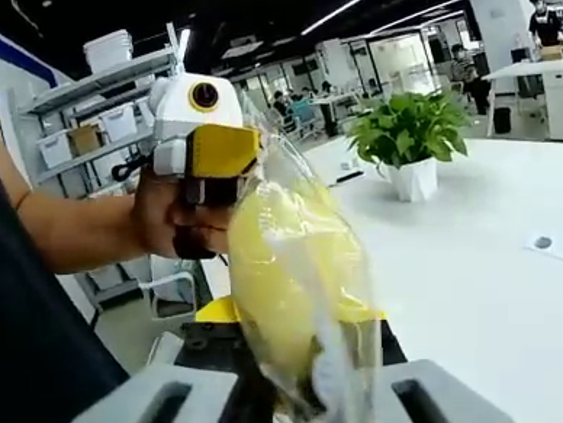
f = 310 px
[request] From the camera's point of view, is the spot at pixel <171, 95> or the potted plant farther away? (Use 'n/a' if it's out of view.)
[reply] potted plant
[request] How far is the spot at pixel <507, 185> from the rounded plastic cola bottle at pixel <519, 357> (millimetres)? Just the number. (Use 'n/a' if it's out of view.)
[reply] n/a
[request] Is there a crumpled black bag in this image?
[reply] no
